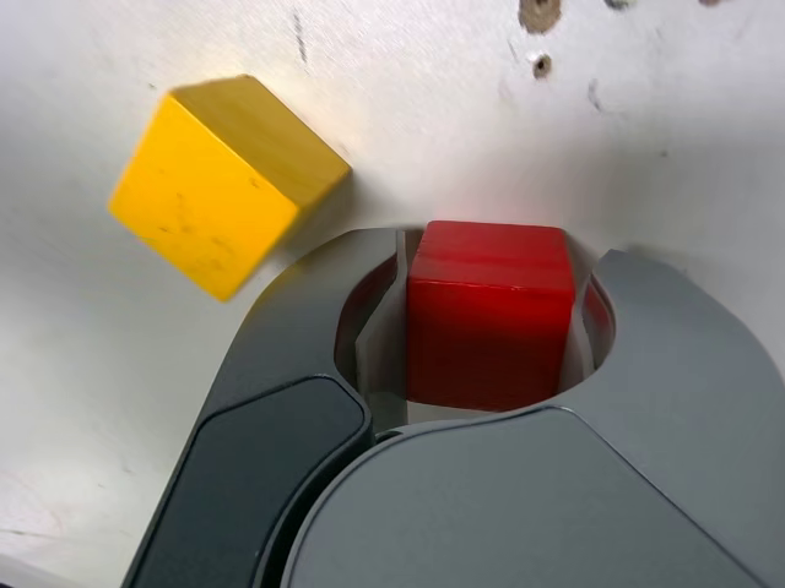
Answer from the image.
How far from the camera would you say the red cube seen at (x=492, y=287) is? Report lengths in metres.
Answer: 0.106
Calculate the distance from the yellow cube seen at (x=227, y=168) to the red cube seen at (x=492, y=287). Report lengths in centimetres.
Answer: 6.5
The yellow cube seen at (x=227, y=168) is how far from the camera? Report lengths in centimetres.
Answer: 10.7
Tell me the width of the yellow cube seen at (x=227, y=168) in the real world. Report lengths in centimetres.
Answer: 5.2
